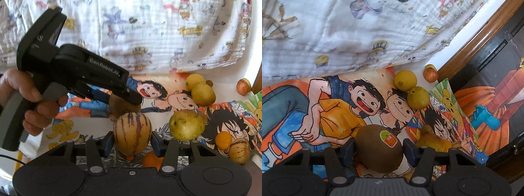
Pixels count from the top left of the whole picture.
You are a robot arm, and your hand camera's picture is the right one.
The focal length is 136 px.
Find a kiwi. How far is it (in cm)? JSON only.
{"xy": [378, 147], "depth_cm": 12.7}
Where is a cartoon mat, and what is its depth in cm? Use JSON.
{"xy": [287, 98], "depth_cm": 13.2}
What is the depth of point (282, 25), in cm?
6.1
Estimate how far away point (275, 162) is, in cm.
9.0
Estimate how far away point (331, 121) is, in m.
0.16
